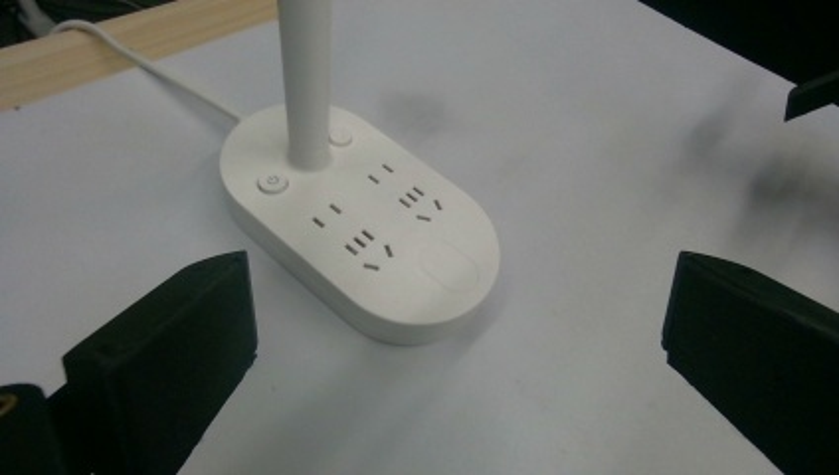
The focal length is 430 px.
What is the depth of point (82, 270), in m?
0.22
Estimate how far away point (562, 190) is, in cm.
32.2
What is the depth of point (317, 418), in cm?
20.7
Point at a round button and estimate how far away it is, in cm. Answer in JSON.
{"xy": [272, 183], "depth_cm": 23.5}
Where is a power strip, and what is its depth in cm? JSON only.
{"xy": [369, 224], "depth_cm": 23.5}
